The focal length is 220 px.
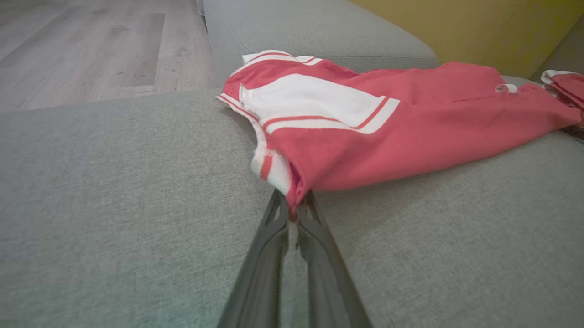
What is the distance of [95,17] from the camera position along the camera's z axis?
147.1 centimetres

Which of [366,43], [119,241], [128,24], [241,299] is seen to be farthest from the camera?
[128,24]

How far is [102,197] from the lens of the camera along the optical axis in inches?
5.14

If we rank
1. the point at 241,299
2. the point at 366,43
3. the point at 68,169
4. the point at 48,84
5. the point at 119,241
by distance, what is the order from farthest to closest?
the point at 48,84
the point at 366,43
the point at 68,169
the point at 119,241
the point at 241,299

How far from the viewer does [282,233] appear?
0.08 metres

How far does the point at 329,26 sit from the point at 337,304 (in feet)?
1.98

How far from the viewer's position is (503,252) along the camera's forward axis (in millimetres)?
130

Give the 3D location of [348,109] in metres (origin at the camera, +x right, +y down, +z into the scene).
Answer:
(0.047, -0.053, 0.183)

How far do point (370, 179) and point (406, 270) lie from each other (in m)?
0.05

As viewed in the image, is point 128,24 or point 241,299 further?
point 128,24

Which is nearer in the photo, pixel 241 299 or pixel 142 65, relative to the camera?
pixel 241 299

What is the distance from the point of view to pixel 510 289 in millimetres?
115

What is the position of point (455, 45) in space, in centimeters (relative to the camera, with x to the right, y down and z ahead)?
(44.6, -35.2, 58.7)

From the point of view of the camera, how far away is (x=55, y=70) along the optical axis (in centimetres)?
93.2

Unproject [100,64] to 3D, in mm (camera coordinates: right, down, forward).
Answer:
(-901, -518, 1006)

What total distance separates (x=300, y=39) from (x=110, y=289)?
20.09 inches

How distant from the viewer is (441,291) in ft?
0.37

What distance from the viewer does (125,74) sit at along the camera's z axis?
96.6cm

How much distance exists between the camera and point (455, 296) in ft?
0.36

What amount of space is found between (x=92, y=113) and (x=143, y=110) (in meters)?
0.05

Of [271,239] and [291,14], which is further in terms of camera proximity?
[291,14]

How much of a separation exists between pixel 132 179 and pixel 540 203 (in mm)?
296

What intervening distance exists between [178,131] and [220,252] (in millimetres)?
115
